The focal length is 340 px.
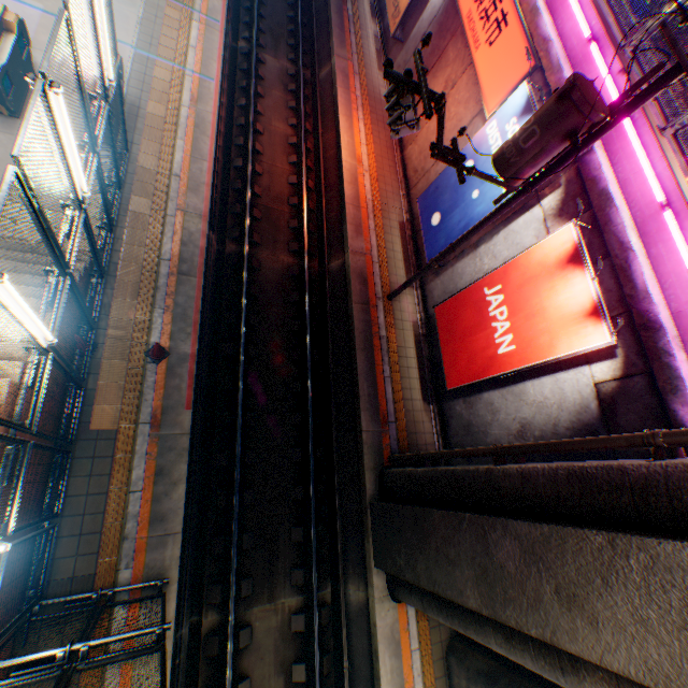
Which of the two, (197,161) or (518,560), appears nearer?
(518,560)

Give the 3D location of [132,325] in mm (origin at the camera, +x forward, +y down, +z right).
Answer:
(8047, -440, -4941)

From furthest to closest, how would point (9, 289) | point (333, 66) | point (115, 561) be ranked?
point (333, 66) > point (115, 561) > point (9, 289)

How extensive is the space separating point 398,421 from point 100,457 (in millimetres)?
7416

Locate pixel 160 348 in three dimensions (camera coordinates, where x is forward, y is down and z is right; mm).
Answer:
(7699, 108, -4102)

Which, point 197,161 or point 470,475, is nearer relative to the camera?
point 470,475

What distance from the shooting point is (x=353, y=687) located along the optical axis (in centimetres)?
853

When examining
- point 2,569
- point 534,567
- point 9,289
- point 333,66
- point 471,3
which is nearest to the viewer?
point 9,289

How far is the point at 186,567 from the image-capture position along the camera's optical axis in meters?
7.70

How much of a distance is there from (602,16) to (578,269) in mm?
6603

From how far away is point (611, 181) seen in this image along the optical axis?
7094 millimetres

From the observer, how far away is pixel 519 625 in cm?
514

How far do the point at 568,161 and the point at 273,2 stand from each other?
1775 cm

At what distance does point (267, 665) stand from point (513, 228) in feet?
40.8

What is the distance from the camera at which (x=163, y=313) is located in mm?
8438

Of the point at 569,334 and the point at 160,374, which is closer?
the point at 569,334

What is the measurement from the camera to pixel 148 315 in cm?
827

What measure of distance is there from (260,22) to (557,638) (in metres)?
22.4

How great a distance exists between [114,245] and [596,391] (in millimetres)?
11372

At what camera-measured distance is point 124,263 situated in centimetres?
840

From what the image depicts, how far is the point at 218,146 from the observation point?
37.8 ft

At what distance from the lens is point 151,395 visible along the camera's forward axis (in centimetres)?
776

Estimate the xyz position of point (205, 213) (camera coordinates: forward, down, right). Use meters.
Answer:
(9.83, -3.73, -3.95)
